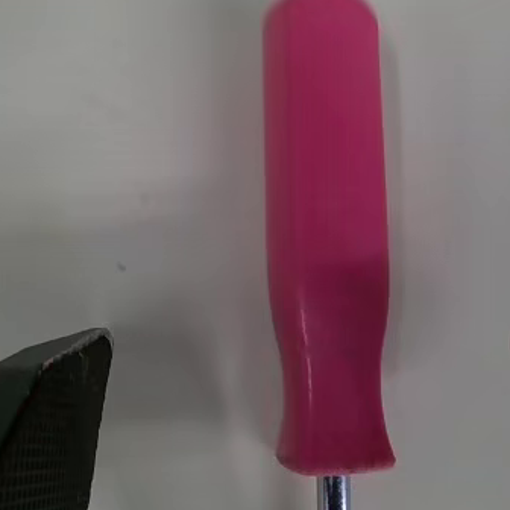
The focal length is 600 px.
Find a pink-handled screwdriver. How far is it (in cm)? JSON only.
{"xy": [322, 58], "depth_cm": 10.4}
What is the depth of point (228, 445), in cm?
10.8
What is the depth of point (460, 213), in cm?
12.2
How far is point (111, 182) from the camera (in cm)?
11.1
